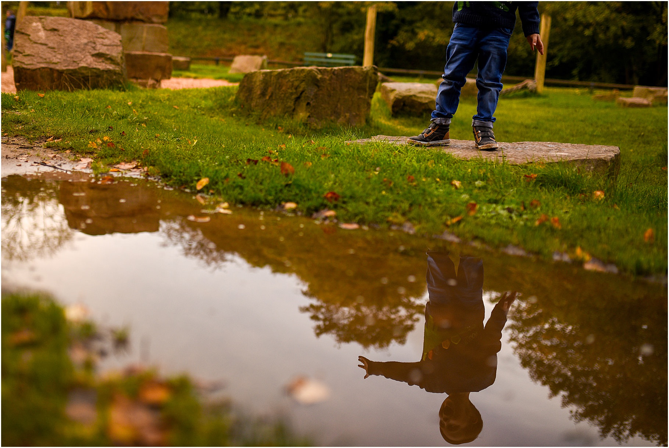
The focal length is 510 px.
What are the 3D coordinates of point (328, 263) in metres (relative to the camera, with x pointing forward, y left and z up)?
(2.46, 0.03, -0.19)

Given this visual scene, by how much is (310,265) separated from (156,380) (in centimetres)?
103

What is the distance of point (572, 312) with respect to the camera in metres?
2.16

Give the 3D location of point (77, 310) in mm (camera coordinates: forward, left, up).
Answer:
(1841, 922, -310)

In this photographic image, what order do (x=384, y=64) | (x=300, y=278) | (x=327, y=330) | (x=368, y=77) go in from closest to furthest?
(x=327, y=330) → (x=300, y=278) → (x=368, y=77) → (x=384, y=64)

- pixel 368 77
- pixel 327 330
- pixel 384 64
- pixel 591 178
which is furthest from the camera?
pixel 384 64

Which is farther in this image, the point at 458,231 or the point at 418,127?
the point at 418,127

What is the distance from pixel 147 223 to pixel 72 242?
43 cm

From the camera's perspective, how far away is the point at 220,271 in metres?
2.30

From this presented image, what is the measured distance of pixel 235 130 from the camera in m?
6.20

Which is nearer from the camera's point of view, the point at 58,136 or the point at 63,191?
the point at 63,191

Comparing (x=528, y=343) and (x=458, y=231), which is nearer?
(x=528, y=343)

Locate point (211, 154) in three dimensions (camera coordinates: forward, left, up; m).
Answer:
(4.15, 1.00, 0.57)

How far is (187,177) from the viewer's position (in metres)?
3.61

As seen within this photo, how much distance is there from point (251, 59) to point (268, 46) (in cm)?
1190

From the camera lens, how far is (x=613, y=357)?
186cm

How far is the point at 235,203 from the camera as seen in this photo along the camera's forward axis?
3.28 metres

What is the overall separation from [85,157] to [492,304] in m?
3.50

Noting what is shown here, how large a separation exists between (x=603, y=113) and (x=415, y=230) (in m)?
11.3

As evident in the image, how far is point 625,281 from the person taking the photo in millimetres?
2449

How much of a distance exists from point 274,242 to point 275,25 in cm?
2852

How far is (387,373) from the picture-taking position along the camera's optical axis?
175 centimetres

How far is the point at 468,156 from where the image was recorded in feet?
14.2
